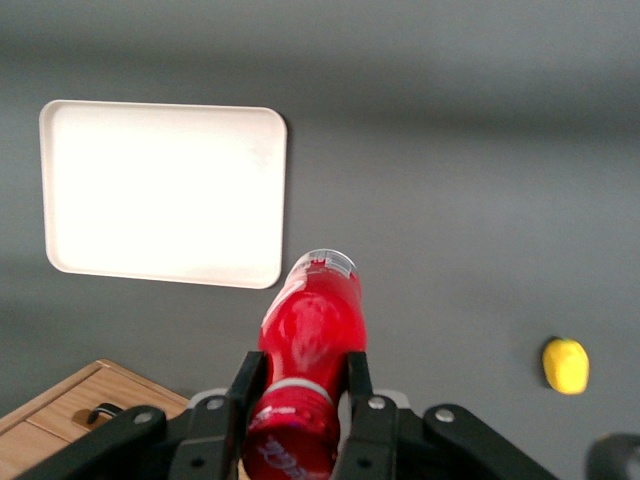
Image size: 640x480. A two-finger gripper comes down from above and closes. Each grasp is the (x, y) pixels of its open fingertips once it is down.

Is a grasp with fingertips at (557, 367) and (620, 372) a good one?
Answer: No

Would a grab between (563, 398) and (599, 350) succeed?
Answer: No

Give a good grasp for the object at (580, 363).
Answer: [[540, 381], [582, 343]]

